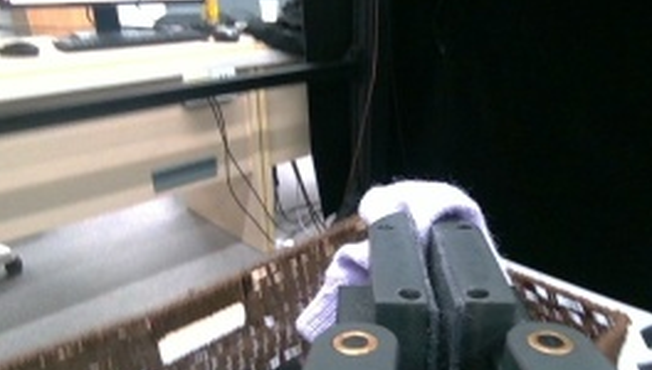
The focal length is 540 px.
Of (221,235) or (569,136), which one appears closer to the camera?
(569,136)

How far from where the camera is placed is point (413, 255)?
0.307 ft

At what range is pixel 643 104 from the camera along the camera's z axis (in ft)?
3.96

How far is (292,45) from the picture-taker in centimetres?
173.4

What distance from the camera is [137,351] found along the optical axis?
0.40 metres

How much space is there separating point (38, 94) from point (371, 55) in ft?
2.92

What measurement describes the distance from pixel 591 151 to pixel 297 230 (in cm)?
113.9

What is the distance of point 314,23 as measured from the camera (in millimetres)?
1575

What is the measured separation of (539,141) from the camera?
56.58 inches

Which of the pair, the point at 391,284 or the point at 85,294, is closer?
the point at 391,284

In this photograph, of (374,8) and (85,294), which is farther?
(85,294)

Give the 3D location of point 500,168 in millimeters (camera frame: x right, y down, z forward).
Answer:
(514, -47, 1554)

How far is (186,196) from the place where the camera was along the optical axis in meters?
2.45

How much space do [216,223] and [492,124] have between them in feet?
4.08

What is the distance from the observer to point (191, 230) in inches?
88.84

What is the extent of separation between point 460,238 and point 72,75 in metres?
1.48

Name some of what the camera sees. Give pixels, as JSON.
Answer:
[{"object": "lavender sock", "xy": [416, 198]}]

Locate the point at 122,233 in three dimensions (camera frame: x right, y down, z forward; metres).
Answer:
(-0.829, 0.201, 2.244)
